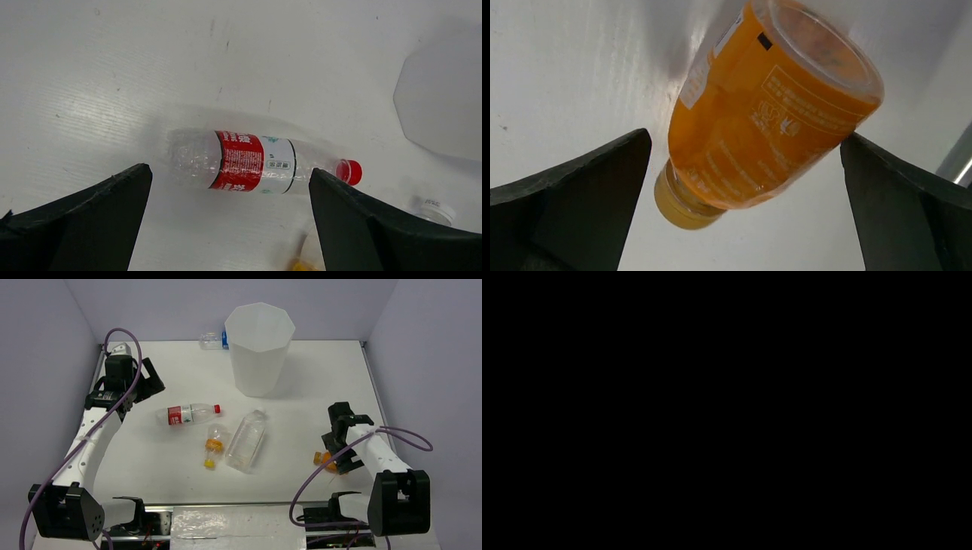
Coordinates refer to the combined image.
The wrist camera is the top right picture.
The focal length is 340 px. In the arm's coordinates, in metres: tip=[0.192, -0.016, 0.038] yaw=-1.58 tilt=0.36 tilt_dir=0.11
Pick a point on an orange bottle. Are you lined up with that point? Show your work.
Orange bottle: at (771, 115)
Spot straight below the gripper: (743, 139)
Error right in the image ≈ 0.012 m
Error up in the image ≈ 0.029 m
Image right, in the arm's axes = (cos(yaw), sin(yaw)) = (cos(-1.58), sin(-1.58)) = (-0.009, -1.000)
Image up, in the arm's axes = (-sin(yaw), cos(yaw)) = (1.000, -0.009)
Move = error right × image right + error up × image up = 0.012 × (-0.009, -1.000) + 0.029 × (1.000, -0.009) = (0.029, -0.012) m
New position = tip + move = (0.192, -0.016) + (0.029, -0.012) = (0.221, -0.028) m
Length of the move = √(0.029² + (-0.012)²) = 0.031 m
Lined up (within 0.02 m)? 0.031 ≥ 0.02, so no
